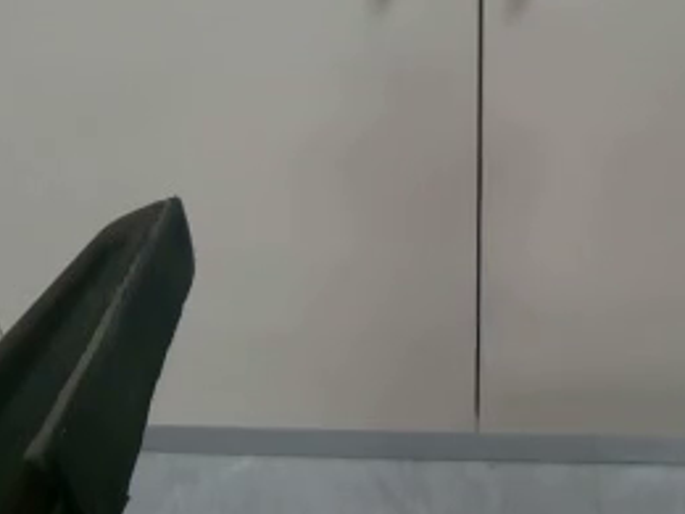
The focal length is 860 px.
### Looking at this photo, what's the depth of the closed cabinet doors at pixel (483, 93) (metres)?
0.515

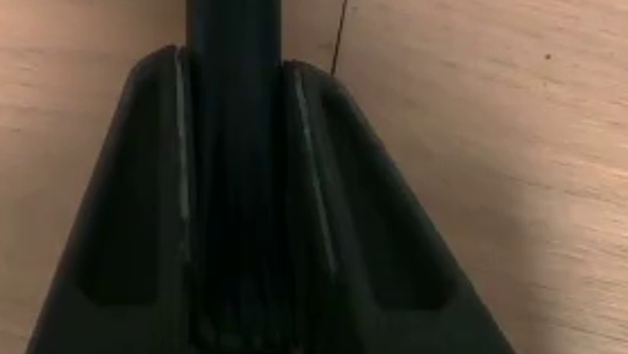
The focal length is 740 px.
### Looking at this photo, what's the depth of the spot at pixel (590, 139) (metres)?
0.146

